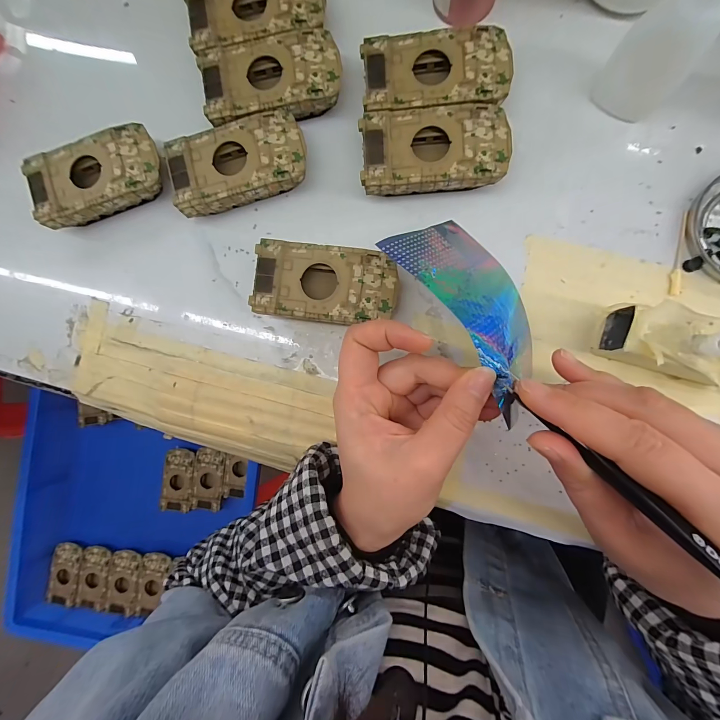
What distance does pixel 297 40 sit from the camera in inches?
8.99

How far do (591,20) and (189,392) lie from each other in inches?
15.27

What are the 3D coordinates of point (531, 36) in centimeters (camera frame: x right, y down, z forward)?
(12.4, -23.4, 24.1)

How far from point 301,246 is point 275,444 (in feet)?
0.462

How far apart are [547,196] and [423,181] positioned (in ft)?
0.302

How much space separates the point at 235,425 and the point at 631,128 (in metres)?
0.348

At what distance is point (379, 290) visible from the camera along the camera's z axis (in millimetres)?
222

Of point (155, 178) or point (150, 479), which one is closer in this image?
point (155, 178)

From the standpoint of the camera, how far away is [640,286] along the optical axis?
228mm

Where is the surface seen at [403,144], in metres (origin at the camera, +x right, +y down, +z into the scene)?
(0.029, -0.143, 0.220)

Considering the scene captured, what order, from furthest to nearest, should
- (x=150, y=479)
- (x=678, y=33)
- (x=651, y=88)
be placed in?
(x=150, y=479) → (x=651, y=88) → (x=678, y=33)

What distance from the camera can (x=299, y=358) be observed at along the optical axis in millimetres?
248

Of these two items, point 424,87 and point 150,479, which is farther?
point 150,479

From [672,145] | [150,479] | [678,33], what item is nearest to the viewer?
[678,33]

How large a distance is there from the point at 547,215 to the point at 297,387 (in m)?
0.216

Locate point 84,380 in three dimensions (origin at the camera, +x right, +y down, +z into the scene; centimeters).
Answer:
(-21.5, 1.6, 26.0)

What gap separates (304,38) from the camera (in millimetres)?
229

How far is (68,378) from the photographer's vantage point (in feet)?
0.867

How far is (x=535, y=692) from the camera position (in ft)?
0.602

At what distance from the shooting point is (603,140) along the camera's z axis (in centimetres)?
23.1

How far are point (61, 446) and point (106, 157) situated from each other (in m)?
0.499

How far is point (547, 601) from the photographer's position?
24.9cm
